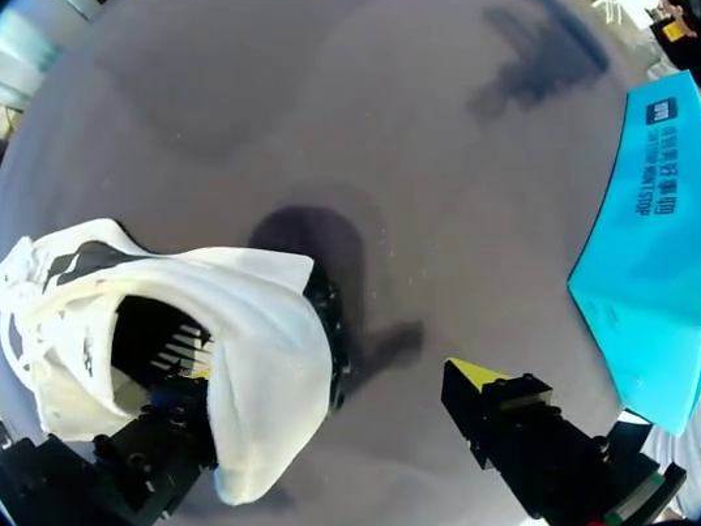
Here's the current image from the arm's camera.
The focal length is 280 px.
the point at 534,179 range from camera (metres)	0.170
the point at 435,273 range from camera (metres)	0.168
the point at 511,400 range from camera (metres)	0.063
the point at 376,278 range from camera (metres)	0.165
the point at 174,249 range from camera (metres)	0.152
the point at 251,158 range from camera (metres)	0.153
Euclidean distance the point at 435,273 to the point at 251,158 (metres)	0.136
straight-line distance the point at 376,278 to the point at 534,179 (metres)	0.146
